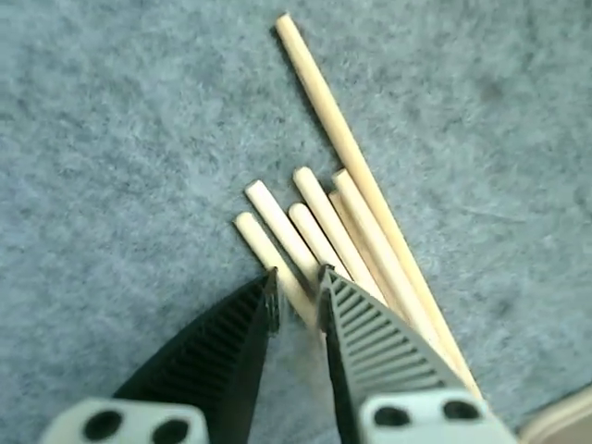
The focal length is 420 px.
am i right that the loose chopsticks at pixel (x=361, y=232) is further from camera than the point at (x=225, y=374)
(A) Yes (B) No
(A) Yes
